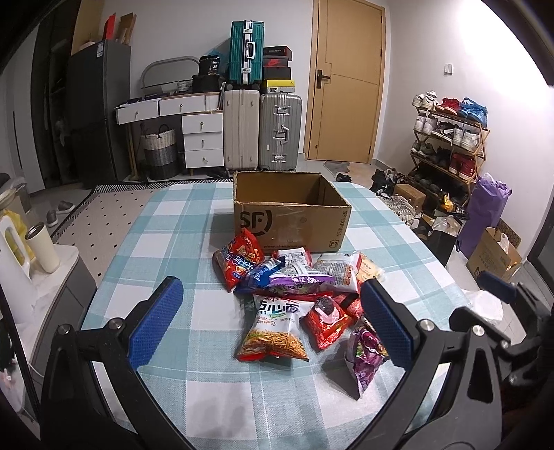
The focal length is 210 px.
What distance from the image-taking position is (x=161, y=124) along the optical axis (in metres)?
1.913

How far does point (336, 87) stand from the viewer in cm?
219.9

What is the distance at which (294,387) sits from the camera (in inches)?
8.88

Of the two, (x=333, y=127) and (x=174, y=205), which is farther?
(x=333, y=127)

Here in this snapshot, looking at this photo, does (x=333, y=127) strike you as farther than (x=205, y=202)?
Yes

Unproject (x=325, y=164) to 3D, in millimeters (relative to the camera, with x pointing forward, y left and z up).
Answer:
(2610, -689, 721)

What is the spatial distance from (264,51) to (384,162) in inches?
81.15

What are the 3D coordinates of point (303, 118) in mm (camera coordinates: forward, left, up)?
(2384, -384, 1240)

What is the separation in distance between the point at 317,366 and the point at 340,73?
112.94 inches

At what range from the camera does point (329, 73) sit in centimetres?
209.4

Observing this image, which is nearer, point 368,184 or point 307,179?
point 307,179

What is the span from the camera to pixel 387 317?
0.077 meters

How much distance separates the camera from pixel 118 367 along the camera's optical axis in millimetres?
41

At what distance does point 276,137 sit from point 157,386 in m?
2.144

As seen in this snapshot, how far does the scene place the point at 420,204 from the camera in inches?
62.82

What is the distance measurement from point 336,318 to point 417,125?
213.2cm

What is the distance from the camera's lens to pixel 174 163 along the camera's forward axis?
6.701ft
